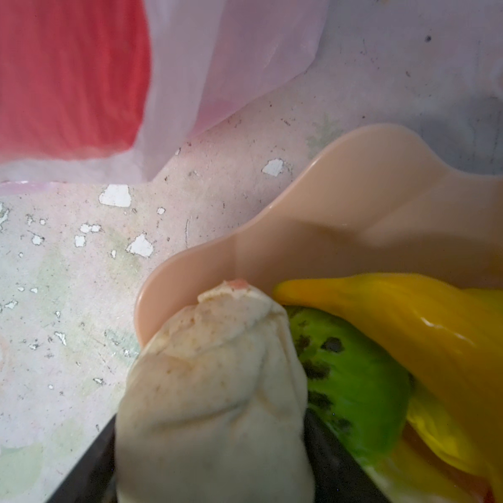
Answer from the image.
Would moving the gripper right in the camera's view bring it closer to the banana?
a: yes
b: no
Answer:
a
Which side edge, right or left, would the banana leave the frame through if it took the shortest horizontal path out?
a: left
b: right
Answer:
b
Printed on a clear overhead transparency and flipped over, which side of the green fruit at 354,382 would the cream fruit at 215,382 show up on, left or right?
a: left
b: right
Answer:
b
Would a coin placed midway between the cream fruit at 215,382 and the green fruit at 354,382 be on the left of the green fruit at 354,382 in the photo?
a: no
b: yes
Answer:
b
